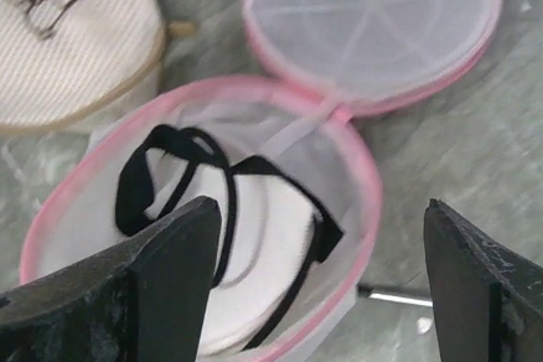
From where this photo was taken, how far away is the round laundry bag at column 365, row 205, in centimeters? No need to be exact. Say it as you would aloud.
Twenty-eight centimetres
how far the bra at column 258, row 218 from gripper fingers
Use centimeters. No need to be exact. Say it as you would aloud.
Eleven centimetres
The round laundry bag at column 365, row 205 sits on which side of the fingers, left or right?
Right
